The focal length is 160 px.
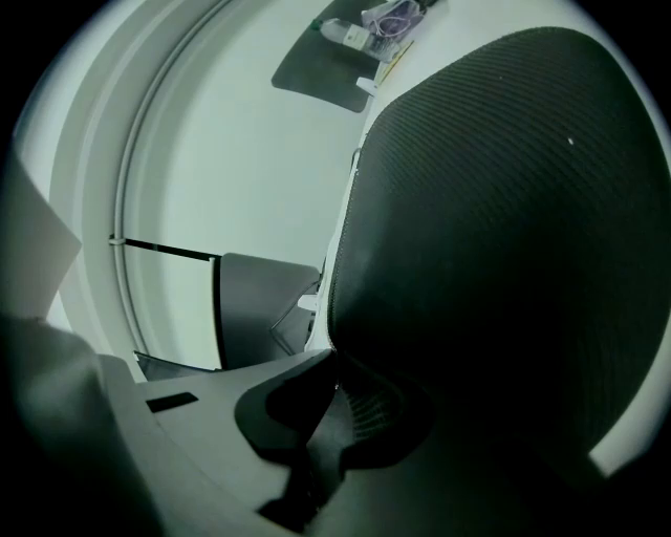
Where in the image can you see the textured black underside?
[504,231]

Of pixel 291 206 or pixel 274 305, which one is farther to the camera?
pixel 291 206

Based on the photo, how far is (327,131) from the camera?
1.695ft

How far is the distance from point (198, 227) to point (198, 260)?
143 millimetres

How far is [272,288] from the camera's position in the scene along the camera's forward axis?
0.370 meters

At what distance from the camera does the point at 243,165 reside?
494 millimetres

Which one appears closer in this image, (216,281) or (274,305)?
(274,305)

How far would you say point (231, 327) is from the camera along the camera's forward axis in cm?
37.4

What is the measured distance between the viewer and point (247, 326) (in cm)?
38.5

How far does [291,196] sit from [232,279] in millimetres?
393

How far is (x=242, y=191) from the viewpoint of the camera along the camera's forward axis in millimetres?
525

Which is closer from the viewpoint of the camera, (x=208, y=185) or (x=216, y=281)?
(x=208, y=185)

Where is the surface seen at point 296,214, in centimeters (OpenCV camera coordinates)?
(-15.8, -22.2, 59.9)

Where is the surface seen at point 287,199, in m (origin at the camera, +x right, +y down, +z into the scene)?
(-0.187, -0.275, 0.574)

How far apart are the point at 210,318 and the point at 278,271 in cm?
60.8

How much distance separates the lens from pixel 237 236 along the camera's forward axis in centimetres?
57.3

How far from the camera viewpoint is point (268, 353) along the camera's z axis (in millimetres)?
428

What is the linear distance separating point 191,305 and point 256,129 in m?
0.828
